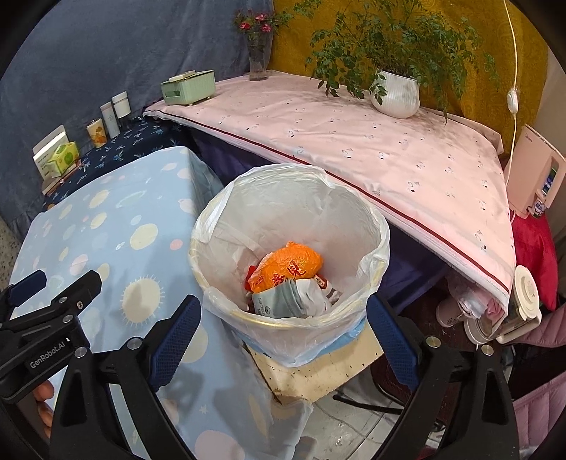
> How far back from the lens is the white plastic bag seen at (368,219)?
From where the picture was taken, the white plastic bag seen at (368,219) is about 285 mm away.
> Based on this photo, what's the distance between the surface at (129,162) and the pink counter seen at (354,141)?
The real-world distance between the surface at (129,162) and the pink counter seen at (354,141) is approximately 773 mm.
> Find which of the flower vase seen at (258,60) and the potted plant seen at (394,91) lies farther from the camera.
Between the flower vase seen at (258,60) and the potted plant seen at (394,91), the more distant from the lens is the flower vase.
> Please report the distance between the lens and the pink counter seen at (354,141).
Seen from the camera, the pink counter seen at (354,141) lies at a depth of 381 mm.
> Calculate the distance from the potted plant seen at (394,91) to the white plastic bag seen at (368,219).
Between the potted plant seen at (394,91) and the white plastic bag seen at (368,219), the distance is 451 mm.
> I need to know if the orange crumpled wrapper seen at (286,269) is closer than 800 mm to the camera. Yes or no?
yes
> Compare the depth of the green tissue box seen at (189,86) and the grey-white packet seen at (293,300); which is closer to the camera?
Of the grey-white packet seen at (293,300) and the green tissue box seen at (189,86), the one nearer the lens is the grey-white packet.
